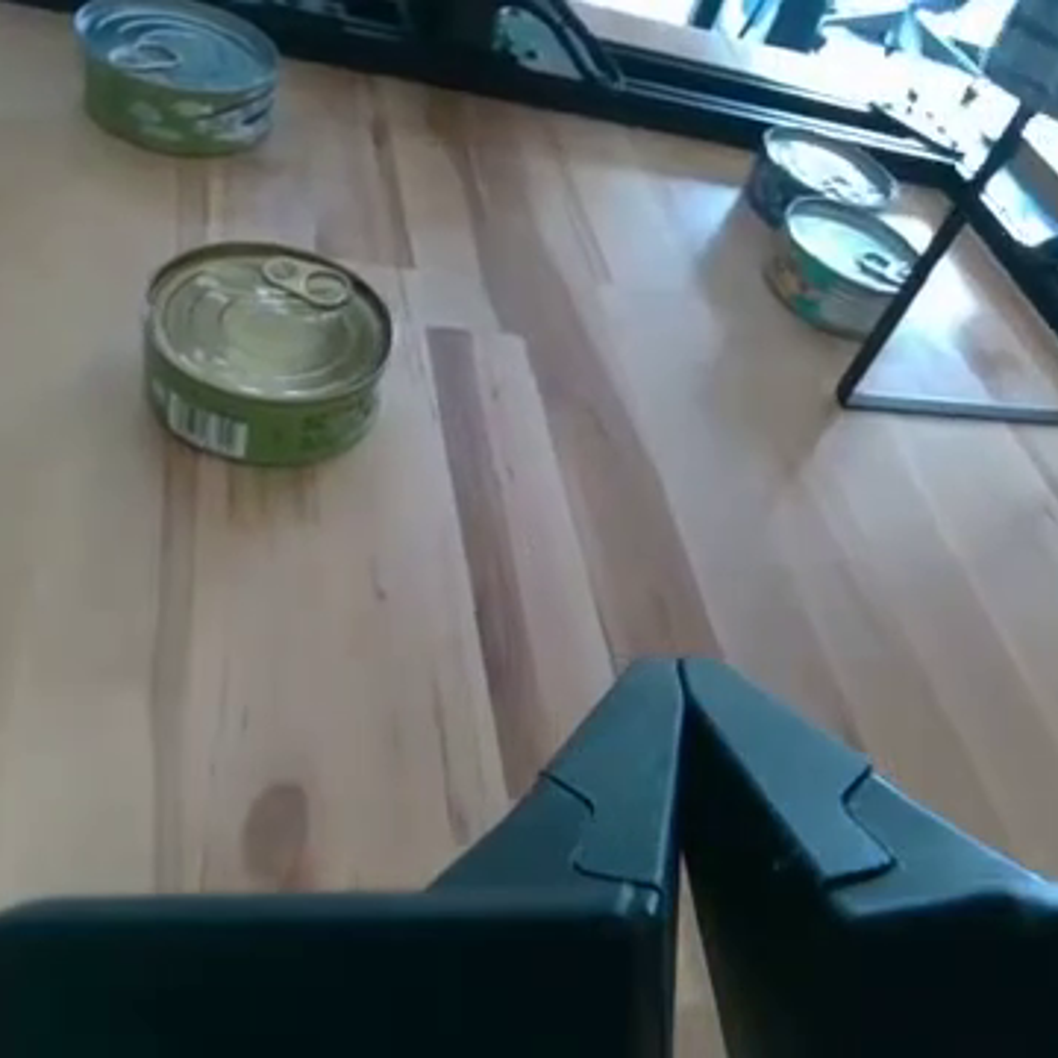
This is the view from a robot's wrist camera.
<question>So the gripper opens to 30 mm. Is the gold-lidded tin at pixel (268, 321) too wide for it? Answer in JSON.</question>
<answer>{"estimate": true}</answer>
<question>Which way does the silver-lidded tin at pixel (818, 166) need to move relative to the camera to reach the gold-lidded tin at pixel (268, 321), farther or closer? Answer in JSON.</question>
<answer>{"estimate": "closer"}</answer>
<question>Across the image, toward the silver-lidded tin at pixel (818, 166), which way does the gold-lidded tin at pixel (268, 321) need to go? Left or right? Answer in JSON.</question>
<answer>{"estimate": "right"}</answer>
